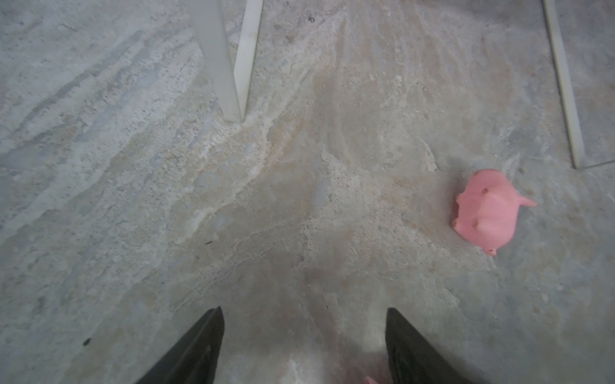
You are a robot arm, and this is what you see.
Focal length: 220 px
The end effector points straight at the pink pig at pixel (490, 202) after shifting 11.4 centimeters to the right and 2.6 centimeters up.
